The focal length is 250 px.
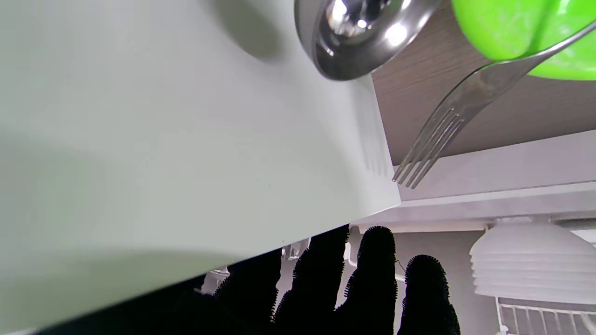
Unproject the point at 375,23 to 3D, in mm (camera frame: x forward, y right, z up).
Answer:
(58, 19, 35)

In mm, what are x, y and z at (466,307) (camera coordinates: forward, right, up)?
(283, 196, -146)

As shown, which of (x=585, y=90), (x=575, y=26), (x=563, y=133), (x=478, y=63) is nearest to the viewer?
(x=575, y=26)

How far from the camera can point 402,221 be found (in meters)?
0.357

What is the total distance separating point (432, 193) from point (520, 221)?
0.317 feet

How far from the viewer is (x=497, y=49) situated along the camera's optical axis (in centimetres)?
7.7

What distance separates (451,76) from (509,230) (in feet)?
0.692

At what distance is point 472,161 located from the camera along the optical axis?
0.329 meters

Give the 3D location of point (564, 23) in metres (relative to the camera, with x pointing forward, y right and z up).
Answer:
(0.079, 0.087, 0.049)

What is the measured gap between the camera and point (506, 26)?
73 mm

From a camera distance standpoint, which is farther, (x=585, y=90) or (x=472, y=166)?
(x=472, y=166)

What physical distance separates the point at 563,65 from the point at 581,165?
0.905ft

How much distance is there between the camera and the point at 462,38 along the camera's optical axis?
145 mm

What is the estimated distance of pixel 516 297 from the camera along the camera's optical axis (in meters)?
0.259

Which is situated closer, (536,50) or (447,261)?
(536,50)

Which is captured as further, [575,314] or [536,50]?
[575,314]

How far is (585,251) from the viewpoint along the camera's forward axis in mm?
240

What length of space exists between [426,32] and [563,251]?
0.895 feet

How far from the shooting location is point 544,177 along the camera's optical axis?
0.278 meters

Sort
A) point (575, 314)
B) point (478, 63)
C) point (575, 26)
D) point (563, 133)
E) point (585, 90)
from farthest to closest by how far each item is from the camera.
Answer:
point (563, 133) > point (575, 314) > point (585, 90) > point (478, 63) > point (575, 26)

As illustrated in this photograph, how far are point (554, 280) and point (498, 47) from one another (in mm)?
297

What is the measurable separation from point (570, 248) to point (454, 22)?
0.882ft

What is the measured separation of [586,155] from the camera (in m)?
0.261
